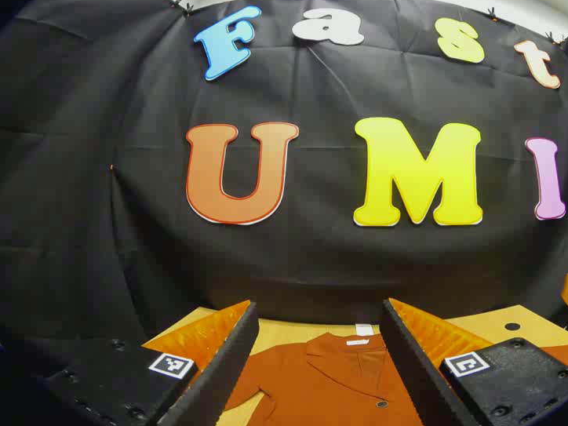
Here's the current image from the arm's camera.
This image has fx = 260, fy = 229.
Between point (x=171, y=112) and point (x=451, y=272), which is at greater depth?
A: point (x=171, y=112) B: point (x=451, y=272)
A
From where this photo was taken, how far away is point (x=208, y=163)?
A: 0.26 m B: 0.55 m
B
Depth of point (x=507, y=234) from the viewer?
A: 0.30 m B: 0.43 m
B
